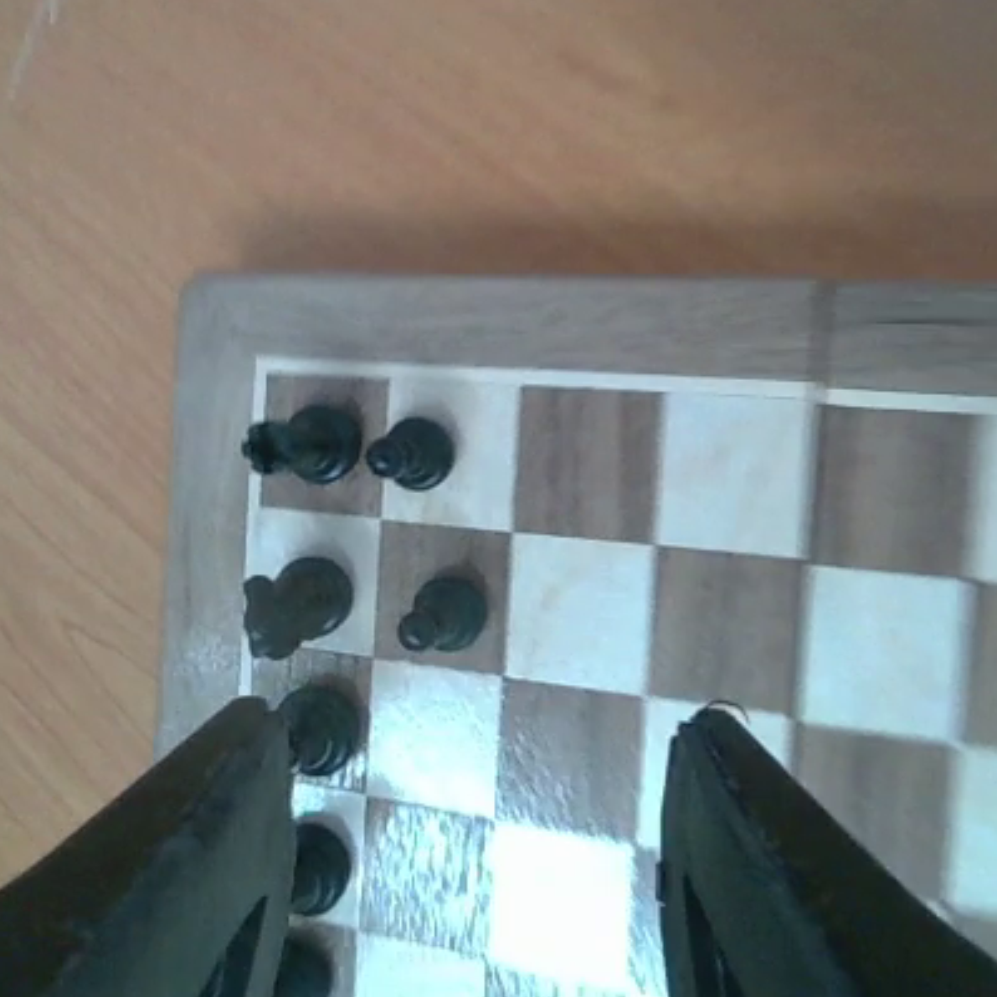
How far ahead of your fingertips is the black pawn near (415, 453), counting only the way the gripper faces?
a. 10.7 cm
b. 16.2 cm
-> a. 10.7 cm
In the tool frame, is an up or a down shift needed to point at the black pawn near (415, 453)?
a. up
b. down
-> b. down
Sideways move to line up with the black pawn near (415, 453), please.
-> Left: 1.5 cm
